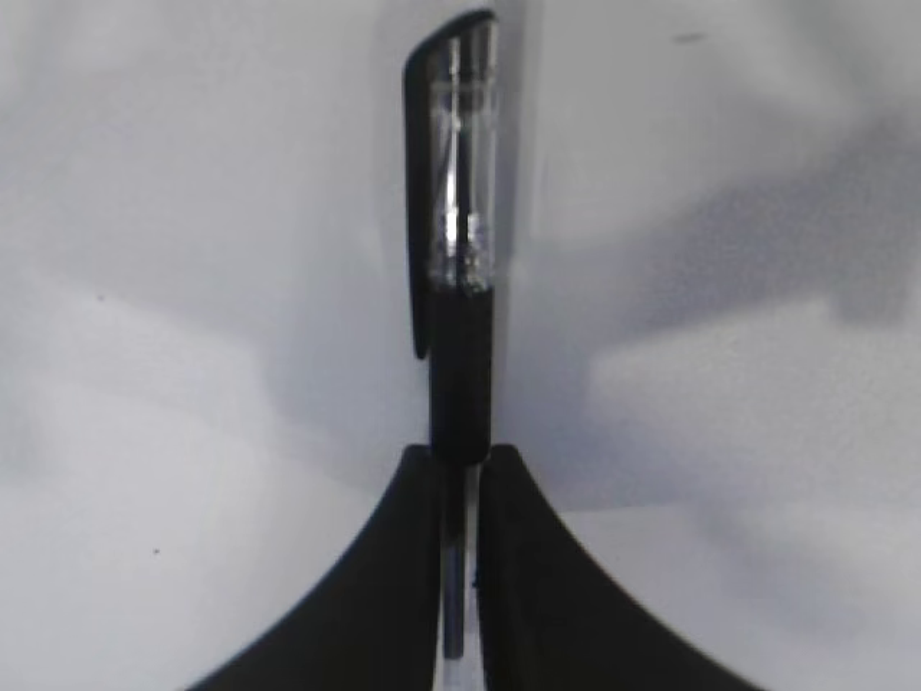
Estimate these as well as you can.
Sideways, where's the pen at pixel (464, 275) compared to the fingertips? (in cm)
=> 0.1 centimetres right.
